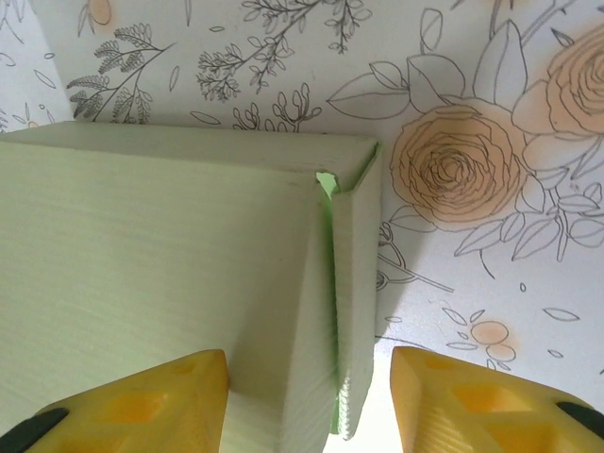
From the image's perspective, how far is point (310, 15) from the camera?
0.358 feet

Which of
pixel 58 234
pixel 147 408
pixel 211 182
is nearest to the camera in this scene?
pixel 147 408

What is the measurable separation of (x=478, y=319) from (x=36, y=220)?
0.16 meters

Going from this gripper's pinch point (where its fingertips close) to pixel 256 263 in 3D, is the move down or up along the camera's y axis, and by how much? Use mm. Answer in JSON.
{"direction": "up", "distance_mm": 26}

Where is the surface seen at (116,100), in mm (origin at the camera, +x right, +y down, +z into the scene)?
(-82, -54, 158)

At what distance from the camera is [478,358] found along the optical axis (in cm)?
14.3

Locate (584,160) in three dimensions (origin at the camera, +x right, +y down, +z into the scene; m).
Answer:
(0.075, -0.017, 0.097)

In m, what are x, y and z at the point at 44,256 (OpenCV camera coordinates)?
(-0.087, 0.010, 0.122)

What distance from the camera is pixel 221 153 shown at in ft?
0.33

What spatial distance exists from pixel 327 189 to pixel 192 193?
3.5 cm

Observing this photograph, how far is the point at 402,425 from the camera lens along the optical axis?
86mm

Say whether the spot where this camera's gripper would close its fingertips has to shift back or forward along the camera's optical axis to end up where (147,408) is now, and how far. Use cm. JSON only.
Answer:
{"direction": "back", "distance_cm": 2.1}

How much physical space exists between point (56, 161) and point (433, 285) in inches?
5.37

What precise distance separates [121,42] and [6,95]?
0.10 meters

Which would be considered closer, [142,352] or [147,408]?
[147,408]

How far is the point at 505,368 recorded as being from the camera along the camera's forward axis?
0.14 metres

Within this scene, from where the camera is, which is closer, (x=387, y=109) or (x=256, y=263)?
(x=256, y=263)

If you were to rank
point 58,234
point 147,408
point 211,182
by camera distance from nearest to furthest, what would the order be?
1. point 147,408
2. point 211,182
3. point 58,234

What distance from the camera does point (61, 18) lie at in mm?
149

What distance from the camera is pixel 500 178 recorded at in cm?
10.8

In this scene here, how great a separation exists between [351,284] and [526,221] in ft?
0.19

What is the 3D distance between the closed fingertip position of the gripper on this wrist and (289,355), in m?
0.007

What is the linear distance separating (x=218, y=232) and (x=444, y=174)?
0.234 ft

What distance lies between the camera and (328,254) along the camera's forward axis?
3.69 inches

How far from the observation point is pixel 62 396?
0.13 metres

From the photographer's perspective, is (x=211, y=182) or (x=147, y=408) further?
(x=211, y=182)

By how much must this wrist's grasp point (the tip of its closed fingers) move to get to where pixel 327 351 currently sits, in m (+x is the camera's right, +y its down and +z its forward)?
(0.006, 0.001, 0.015)
